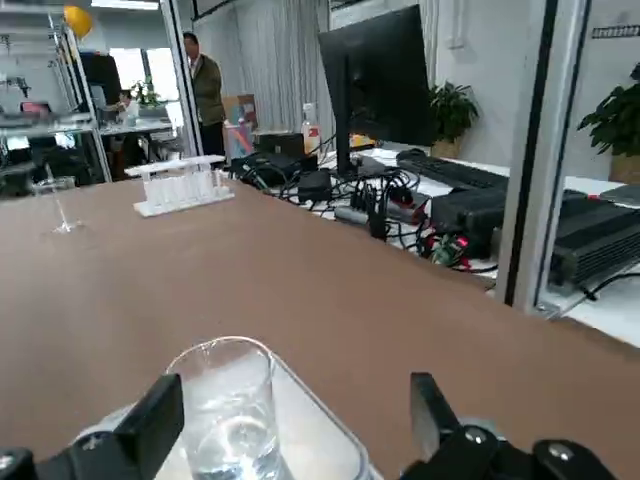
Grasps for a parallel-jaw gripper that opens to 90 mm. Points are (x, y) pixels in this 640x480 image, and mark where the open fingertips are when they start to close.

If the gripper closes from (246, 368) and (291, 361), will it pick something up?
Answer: Yes

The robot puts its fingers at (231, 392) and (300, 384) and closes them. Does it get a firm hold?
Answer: Yes

